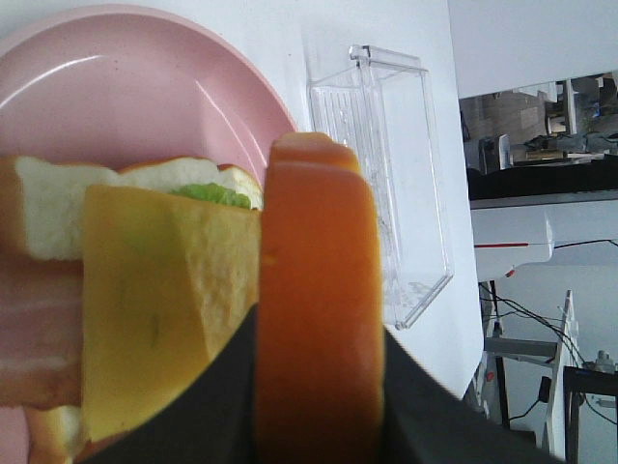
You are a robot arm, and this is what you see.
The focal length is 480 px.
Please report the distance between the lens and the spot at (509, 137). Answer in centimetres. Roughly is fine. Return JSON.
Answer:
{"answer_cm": 374}
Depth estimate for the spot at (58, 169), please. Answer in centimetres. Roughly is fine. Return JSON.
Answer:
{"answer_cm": 16}
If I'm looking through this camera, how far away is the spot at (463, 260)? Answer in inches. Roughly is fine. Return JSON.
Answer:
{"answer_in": 27}
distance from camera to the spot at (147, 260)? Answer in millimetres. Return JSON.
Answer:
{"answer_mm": 176}
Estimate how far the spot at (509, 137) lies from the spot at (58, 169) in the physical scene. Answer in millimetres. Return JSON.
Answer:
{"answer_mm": 3987}
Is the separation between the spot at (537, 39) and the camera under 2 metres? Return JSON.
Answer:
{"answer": true}
